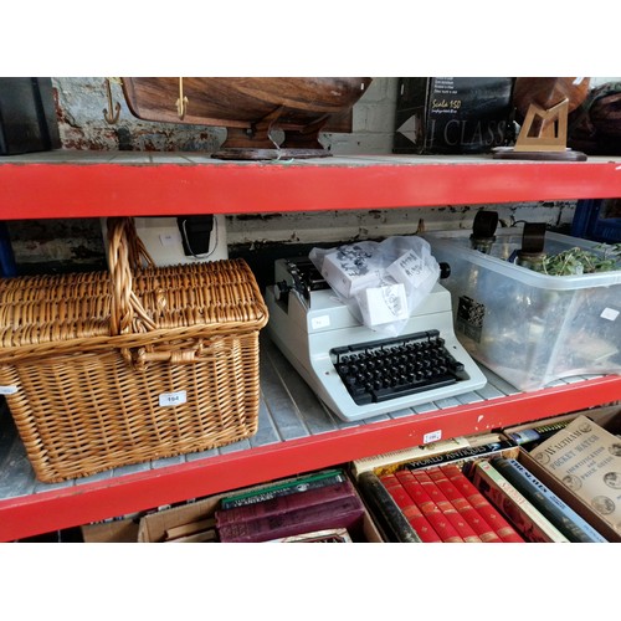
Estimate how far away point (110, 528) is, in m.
1.018
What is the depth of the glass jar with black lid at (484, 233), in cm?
107.6
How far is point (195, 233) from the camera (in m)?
0.923
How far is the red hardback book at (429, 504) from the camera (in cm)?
107.0
